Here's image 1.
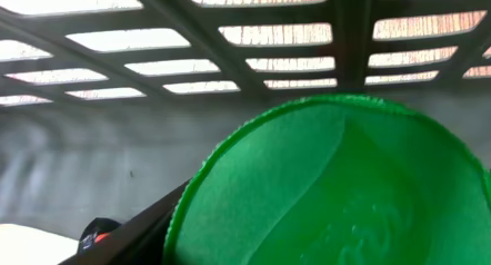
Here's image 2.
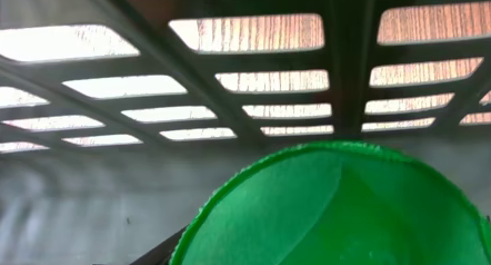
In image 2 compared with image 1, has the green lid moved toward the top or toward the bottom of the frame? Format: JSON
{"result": "toward the bottom"}
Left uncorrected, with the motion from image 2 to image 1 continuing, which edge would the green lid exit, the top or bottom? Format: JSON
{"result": "top"}
